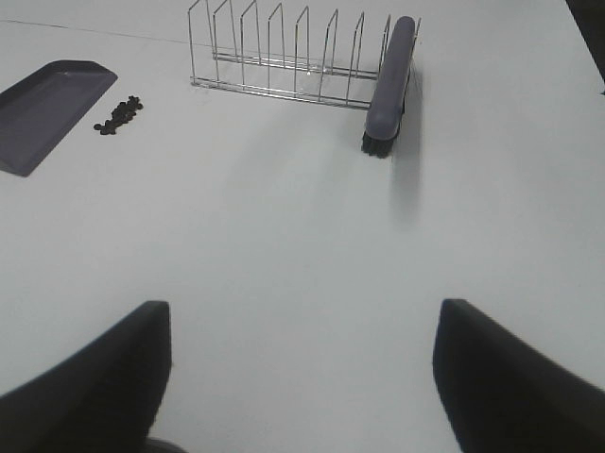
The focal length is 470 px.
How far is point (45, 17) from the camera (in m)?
0.779
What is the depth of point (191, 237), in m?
0.464
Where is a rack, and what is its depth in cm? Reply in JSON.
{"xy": [285, 57], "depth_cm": 72.3}
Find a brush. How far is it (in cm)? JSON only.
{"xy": [389, 79], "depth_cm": 51.8}
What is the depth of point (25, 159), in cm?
53.6
